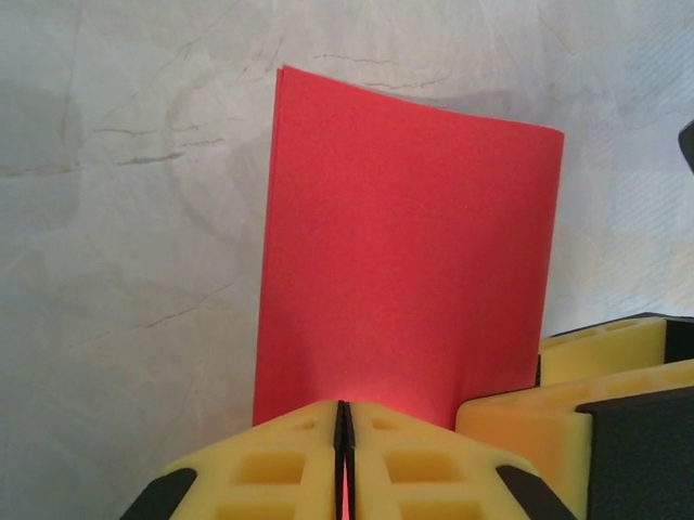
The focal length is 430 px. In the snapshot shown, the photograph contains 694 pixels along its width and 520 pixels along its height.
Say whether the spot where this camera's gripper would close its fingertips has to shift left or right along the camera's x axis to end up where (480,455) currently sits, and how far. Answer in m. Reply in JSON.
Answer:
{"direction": "right", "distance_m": 0.021}

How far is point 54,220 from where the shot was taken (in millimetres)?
62

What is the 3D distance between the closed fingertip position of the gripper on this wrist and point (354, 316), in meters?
0.023

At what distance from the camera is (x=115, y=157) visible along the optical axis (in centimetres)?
6.6

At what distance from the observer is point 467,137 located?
107mm

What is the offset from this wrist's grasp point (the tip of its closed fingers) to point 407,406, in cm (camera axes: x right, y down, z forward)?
(1.6, 0.2, 1.6)

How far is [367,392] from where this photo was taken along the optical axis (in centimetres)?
10.2

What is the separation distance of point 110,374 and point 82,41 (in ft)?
0.169

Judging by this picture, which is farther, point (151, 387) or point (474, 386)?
point (474, 386)

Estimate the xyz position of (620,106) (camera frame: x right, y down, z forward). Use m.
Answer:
(0.125, -0.069, 0.188)

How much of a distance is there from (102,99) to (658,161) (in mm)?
277

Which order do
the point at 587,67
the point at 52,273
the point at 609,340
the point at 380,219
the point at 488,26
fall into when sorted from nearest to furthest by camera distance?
the point at 52,273 < the point at 380,219 < the point at 488,26 < the point at 609,340 < the point at 587,67

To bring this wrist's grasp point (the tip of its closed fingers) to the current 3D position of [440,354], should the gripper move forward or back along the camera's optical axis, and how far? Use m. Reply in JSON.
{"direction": "forward", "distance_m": 0.020}

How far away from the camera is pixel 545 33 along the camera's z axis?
13.8 centimetres

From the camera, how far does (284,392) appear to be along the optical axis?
91mm

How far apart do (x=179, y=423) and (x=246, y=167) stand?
50 millimetres

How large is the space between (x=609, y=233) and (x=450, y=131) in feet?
0.484

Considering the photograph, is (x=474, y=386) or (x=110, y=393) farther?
(x=474, y=386)

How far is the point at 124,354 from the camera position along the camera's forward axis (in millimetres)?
71

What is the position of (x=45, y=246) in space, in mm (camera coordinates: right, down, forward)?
(-43, -2, 62)

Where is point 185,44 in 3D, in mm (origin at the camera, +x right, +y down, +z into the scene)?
(-25, -36, 69)

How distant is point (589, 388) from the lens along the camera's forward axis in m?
0.096

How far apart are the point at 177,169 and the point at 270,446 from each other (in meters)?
0.049

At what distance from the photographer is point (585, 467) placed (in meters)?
0.079

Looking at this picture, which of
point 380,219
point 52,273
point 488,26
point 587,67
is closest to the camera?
point 52,273

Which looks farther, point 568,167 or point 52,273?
point 568,167
